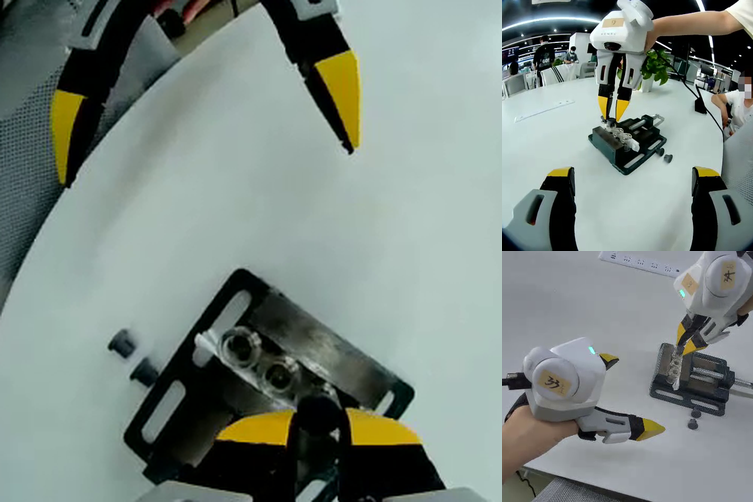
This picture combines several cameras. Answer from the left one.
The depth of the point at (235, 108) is 24.0 centimeters.
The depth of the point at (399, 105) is 22.1 centimeters.
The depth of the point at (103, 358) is 21.0 centimeters.
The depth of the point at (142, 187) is 23.6 centimeters.
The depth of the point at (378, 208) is 20.4 centimeters.
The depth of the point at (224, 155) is 23.0 centimeters.
